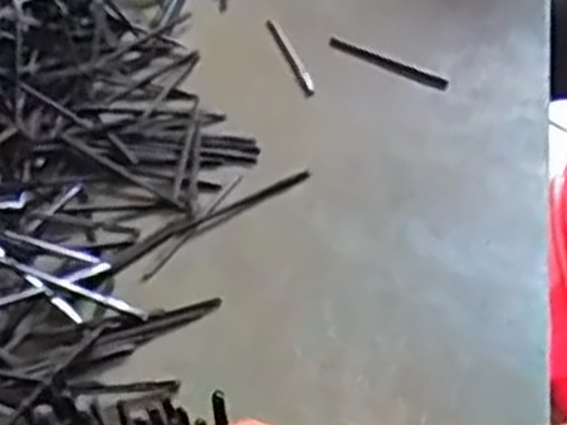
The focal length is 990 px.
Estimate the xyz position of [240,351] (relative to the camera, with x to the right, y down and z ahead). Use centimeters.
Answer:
(-2.3, 7.4, 52.6)

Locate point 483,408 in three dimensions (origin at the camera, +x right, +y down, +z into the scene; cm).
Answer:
(10.1, 9.9, 48.7)

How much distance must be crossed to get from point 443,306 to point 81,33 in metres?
0.344

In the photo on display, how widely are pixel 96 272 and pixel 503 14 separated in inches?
14.90

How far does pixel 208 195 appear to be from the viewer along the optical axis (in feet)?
2.021

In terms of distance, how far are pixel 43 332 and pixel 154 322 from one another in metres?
0.059

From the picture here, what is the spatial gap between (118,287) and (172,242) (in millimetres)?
42

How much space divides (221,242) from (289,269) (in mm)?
46

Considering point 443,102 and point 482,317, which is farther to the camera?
point 443,102

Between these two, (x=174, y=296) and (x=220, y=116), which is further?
(x=220, y=116)

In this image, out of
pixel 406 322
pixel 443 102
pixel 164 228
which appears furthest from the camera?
pixel 443 102

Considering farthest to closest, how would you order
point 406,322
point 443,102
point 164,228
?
point 443,102 → point 164,228 → point 406,322

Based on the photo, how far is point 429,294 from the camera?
1.785ft

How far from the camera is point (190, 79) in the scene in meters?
0.703

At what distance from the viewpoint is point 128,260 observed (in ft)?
1.880

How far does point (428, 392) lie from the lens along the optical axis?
1.621ft

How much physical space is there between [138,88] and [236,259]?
0.603 feet

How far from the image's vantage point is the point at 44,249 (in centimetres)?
56.1

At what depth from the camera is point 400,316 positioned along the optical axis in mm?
531

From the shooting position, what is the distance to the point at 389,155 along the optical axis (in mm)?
633

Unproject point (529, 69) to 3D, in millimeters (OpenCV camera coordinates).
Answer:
(174, -100, 693)

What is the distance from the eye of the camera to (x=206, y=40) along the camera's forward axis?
74.1 cm

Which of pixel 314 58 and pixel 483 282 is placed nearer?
pixel 483 282
